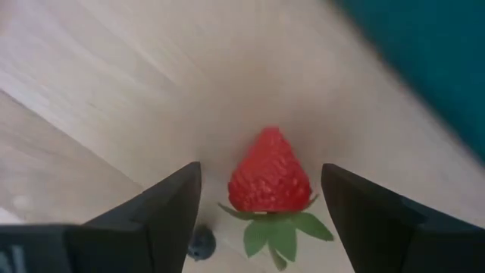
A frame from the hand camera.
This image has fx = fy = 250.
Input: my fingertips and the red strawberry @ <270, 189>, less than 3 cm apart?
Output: Yes
